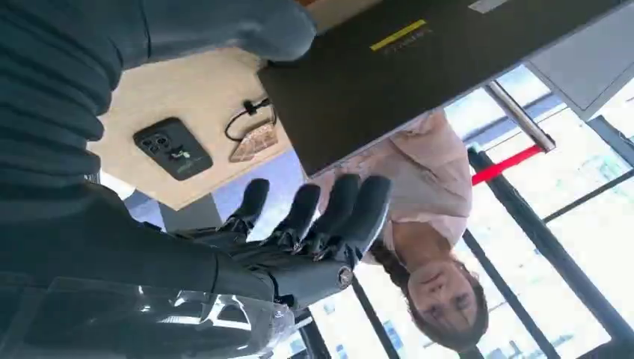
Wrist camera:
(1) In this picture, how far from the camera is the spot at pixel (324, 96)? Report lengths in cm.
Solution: About 38.1 centimeters.
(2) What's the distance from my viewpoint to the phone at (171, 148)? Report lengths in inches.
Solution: About 20.7 inches.
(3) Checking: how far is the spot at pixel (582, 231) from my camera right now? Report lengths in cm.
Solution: About 334.4 centimeters.
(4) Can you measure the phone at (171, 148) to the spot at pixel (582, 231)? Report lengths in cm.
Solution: About 415.6 centimeters.
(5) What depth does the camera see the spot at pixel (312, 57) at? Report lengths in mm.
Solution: About 448 millimeters.
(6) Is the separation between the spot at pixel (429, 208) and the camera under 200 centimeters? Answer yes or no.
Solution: Yes.
